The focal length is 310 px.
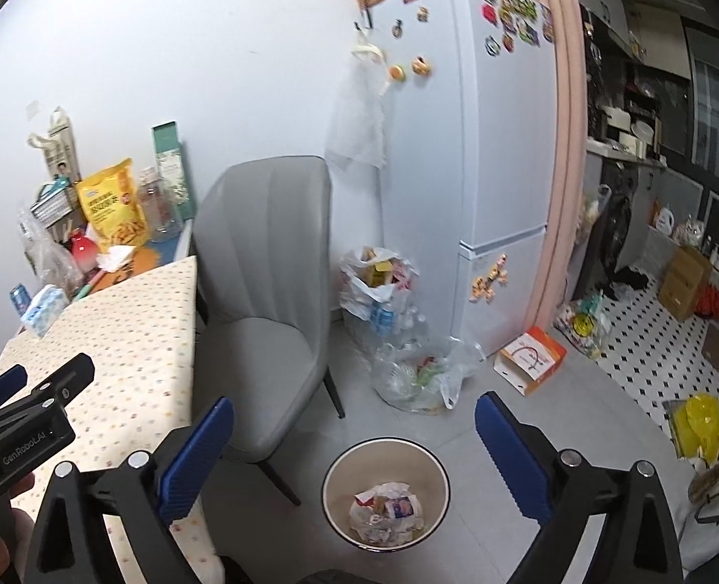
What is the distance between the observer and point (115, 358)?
0.372 m

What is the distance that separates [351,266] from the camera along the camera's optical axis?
1.268 meters

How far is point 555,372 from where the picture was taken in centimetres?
114.1

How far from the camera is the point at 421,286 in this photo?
1.220m

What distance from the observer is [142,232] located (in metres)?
0.793

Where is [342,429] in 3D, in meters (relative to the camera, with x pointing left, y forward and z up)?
(0.061, 1.056, -0.506)

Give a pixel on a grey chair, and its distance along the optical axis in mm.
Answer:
[273,275], 851 mm

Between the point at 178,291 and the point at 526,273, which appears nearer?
the point at 178,291

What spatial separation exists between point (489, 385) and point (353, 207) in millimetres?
935

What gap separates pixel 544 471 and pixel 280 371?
0.741 metres

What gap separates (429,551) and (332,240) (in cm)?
122.4

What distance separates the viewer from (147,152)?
0.811 m

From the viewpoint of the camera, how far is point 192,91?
0.780m

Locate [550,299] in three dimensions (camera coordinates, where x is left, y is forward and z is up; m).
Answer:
(-0.829, 1.154, -0.022)

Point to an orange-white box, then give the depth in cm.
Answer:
[531,360], 108.6 cm

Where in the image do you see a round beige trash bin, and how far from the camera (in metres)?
(343, 470), 0.573 metres

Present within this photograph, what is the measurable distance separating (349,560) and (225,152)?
1.400 meters

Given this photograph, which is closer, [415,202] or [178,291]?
[178,291]

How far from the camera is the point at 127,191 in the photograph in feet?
2.318

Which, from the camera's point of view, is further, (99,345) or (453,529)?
(453,529)
